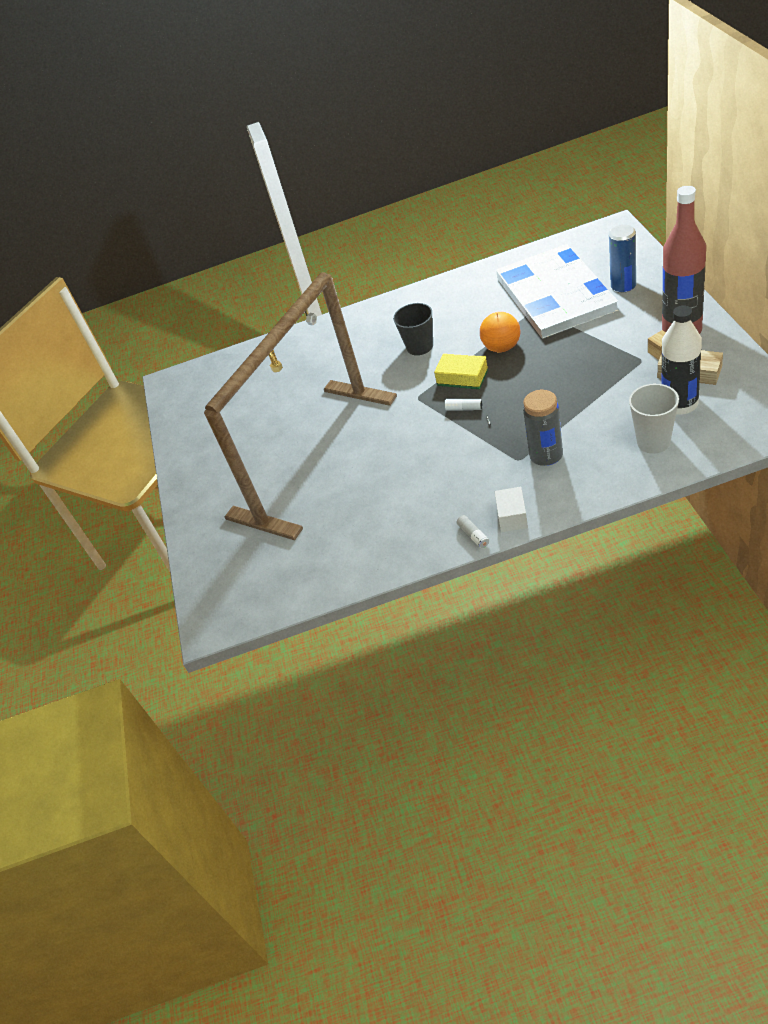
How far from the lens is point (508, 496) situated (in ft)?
5.20

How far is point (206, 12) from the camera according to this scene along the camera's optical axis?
345.2cm

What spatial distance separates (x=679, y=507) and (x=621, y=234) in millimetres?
1076

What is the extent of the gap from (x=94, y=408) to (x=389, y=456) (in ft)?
4.65

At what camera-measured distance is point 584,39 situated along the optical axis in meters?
3.93

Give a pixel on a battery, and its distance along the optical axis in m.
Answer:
[472, 531], 1.577 m

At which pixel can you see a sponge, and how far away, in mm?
[461,371], 1833 mm

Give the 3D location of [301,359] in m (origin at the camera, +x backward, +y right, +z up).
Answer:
(-2.031, -0.180, 0.333)

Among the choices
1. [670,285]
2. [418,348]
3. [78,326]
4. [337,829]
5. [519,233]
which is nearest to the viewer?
[670,285]

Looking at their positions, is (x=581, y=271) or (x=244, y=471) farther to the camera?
(x=581, y=271)

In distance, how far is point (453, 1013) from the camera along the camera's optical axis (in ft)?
6.39

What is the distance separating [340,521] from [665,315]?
74.7cm

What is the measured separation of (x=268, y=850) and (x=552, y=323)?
1415 millimetres

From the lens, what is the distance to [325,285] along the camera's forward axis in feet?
5.54

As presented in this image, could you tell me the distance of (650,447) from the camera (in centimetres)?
162.3

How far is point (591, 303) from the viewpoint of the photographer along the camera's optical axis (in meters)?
1.91

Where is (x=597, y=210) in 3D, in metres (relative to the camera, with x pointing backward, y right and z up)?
(-3.810, 0.875, 1.236)

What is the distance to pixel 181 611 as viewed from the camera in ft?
5.32

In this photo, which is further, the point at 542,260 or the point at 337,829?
the point at 337,829
